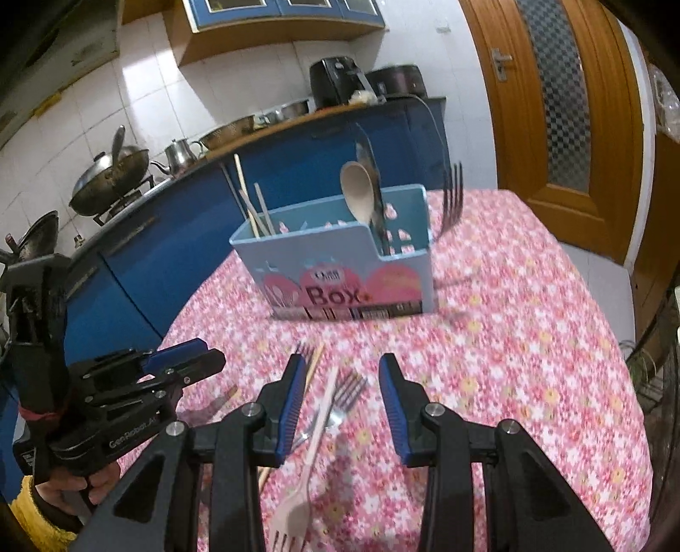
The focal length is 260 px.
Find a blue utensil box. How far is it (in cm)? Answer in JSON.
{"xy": [324, 267], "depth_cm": 23.3}
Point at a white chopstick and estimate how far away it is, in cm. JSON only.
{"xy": [270, 225], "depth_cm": 27.8}
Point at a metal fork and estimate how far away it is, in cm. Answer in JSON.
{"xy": [451, 211], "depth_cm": 16.6}
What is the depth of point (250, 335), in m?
0.295
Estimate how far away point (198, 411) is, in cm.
22.3
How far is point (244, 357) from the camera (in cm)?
26.9
